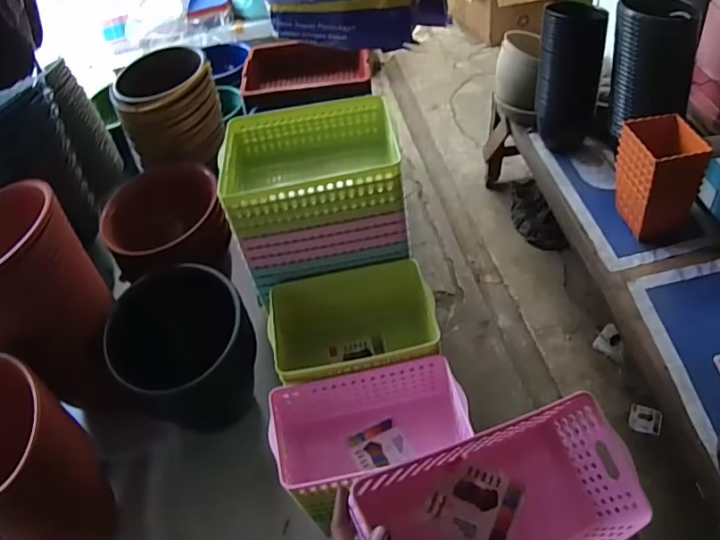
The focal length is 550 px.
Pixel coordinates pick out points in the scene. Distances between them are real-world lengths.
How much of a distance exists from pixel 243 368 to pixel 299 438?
33.8cm

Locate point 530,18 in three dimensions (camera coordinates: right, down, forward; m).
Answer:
(0.976, -1.503, 2.925)

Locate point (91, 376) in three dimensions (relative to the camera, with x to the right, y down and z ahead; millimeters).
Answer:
(-640, 257, 1170)

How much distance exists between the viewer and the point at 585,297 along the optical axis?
1.86 metres

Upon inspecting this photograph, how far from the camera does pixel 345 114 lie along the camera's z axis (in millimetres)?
947

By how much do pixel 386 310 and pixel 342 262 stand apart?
110 millimetres

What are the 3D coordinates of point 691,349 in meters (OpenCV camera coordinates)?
(0.770, 0.209, 1.128)

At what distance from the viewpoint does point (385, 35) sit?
0.50m

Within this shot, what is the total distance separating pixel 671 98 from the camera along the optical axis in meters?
1.24

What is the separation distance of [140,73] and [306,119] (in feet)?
2.00

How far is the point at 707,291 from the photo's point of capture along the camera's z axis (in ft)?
3.97

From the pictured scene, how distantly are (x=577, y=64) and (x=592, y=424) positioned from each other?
1263 millimetres

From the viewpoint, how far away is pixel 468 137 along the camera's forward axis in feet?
8.34

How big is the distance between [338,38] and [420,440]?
0.61 m

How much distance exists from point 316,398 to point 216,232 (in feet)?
1.91

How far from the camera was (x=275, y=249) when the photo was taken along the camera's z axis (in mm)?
894

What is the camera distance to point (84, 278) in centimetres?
102.7

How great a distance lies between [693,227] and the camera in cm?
131.5
